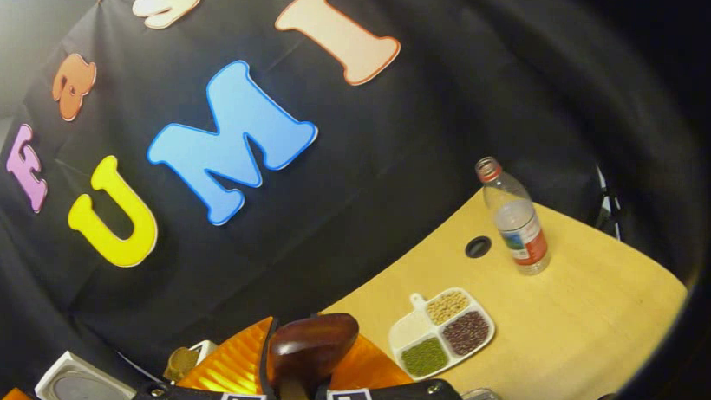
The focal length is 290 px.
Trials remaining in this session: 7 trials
whether the surface at (269, 237) is farther from the viewer than the surface at (244, 344) -> yes
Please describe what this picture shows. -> A gripper with orange fingers holds a glossy dark brown object near a light wooden table bearing a plastic bottle and a divided white tray of beans or grains, with colourful letters on a black cloth behind.
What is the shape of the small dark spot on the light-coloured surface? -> It appears oval.
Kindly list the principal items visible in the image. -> Bottle, divided tray, table, colourful letters, black cloth, gripper
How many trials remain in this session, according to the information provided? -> 7 trials
depth from camera for the wooden spoon at (311, 342)
Don't use digits. -> eight centimetres
